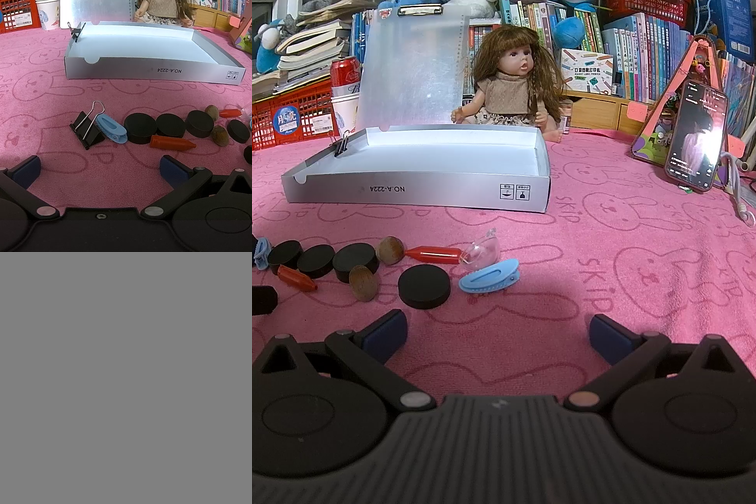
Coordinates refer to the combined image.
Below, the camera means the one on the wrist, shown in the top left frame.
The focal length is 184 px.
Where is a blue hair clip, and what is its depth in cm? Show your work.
Location: (112, 130)
Edges: (96, 117), (127, 140)
Apparent span = √((127 − 96)² + (140 − 117)²) = 39 px
Physical span ≈ 3.8 cm
Depth = focal length × physical span / apparent span = 184 × 3.8 / 39 = 17.9 cm
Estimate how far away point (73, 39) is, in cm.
32.1
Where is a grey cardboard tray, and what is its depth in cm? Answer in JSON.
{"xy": [152, 71], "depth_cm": 24.7}
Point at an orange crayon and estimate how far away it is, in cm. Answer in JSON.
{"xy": [172, 143], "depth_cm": 16.0}
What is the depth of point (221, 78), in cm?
24.9
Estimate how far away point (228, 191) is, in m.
0.06
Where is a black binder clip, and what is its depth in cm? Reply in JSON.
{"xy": [87, 131], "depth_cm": 17.1}
